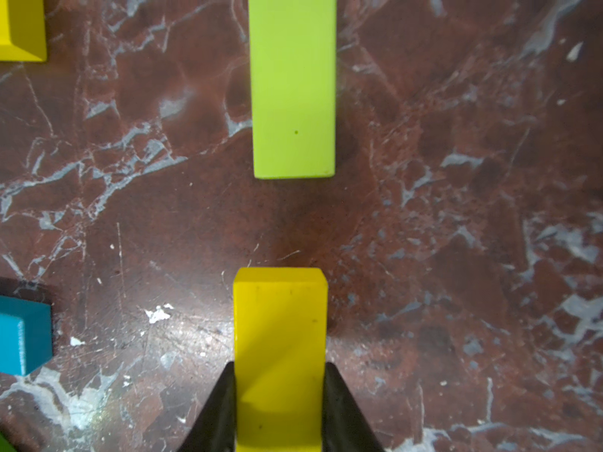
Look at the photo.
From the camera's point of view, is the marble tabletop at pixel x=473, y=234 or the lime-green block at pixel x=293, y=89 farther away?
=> the marble tabletop
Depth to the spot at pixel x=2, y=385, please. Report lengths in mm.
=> 128 mm
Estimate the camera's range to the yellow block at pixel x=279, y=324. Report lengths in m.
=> 0.08 m
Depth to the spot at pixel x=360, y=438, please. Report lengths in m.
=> 0.06 m
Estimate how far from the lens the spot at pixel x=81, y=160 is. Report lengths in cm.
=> 11 cm
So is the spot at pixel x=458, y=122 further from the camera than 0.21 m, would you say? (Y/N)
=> N
